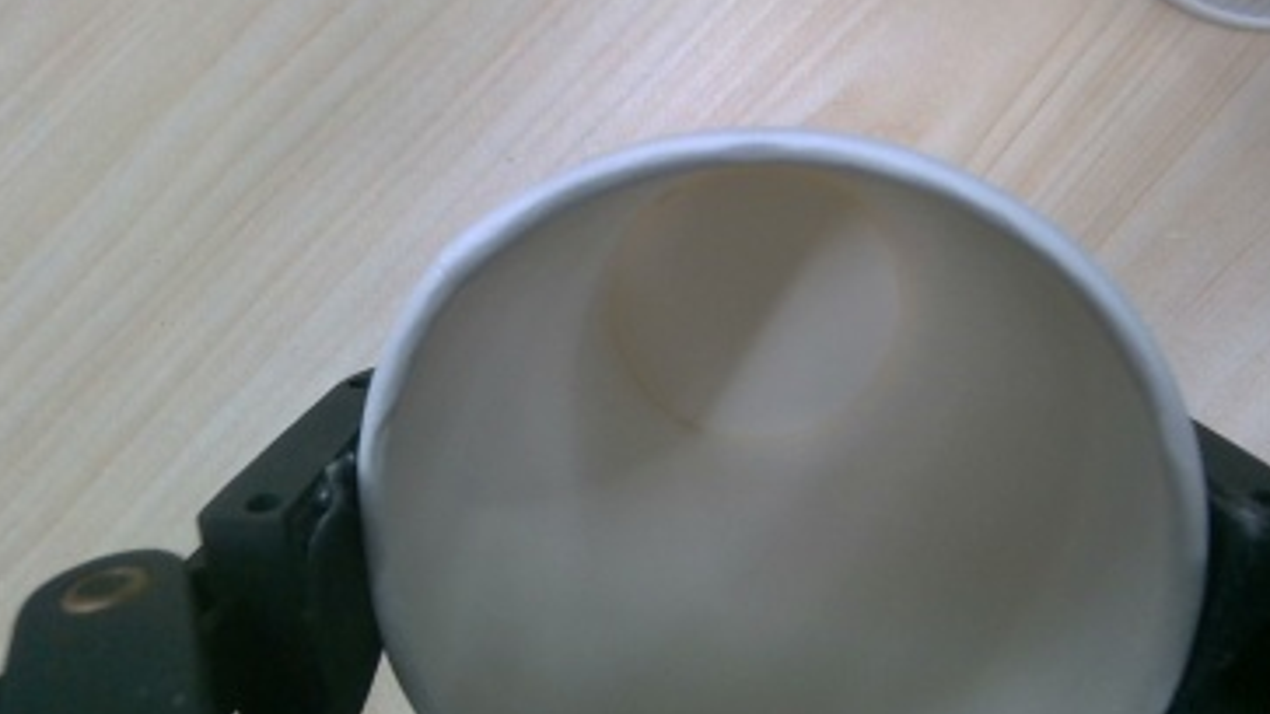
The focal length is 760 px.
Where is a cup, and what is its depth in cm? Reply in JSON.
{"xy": [788, 509], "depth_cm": 12.9}
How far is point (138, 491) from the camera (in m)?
0.181
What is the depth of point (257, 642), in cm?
6.6
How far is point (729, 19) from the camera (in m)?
0.183
